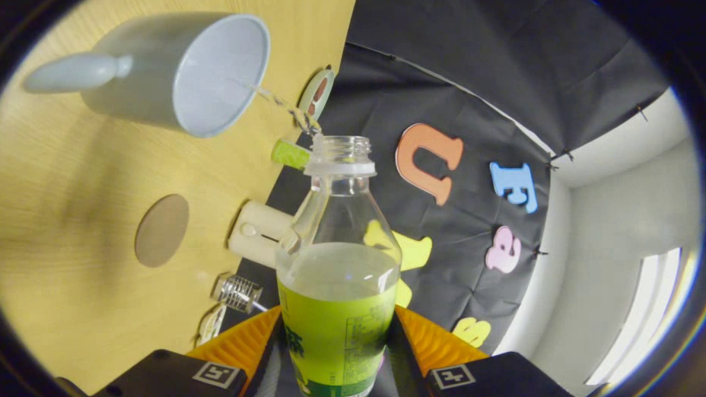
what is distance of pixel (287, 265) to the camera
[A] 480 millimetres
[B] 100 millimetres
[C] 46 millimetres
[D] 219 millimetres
B
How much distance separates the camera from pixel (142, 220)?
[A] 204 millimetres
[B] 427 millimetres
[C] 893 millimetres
A
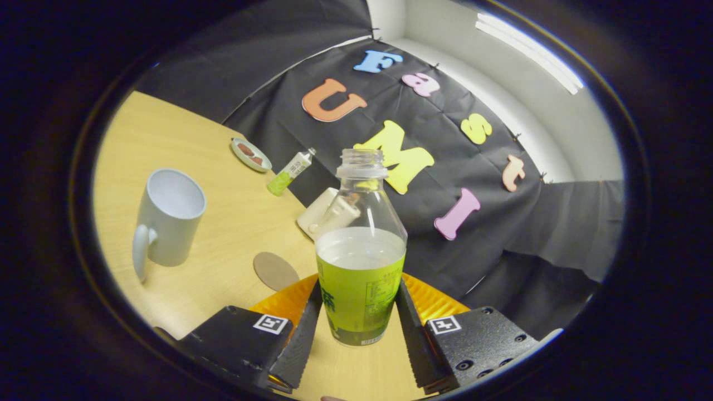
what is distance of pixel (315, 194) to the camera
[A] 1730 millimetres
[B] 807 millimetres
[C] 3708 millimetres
B
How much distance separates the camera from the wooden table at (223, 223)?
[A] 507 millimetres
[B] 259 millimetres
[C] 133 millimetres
B
